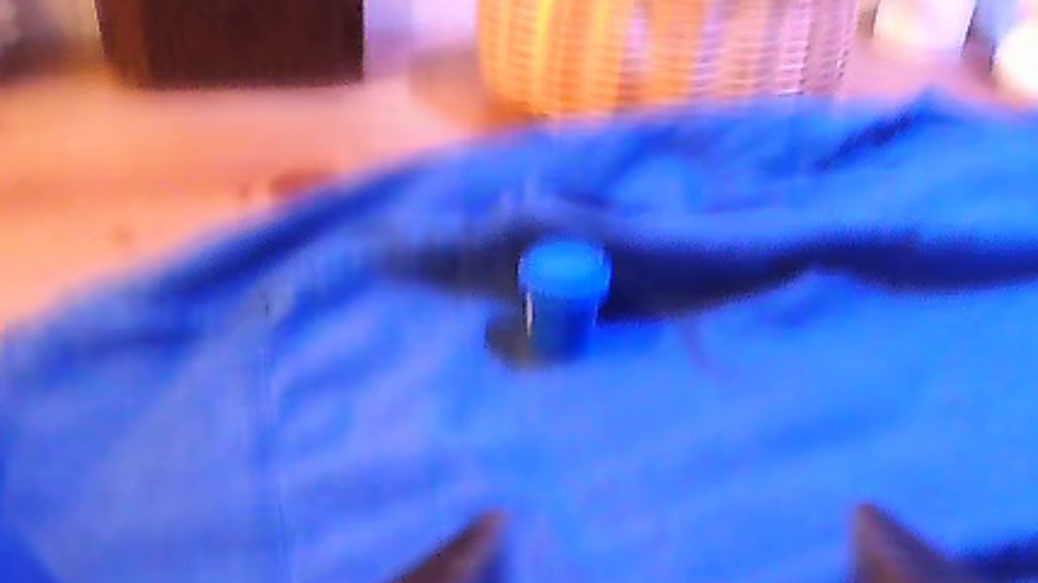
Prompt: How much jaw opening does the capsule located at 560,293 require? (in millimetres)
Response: I'd put it at 34 millimetres.

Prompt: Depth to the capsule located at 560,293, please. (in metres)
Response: I'd estimate 0.419 metres.

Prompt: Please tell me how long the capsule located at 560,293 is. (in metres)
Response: It's 0.049 metres long.

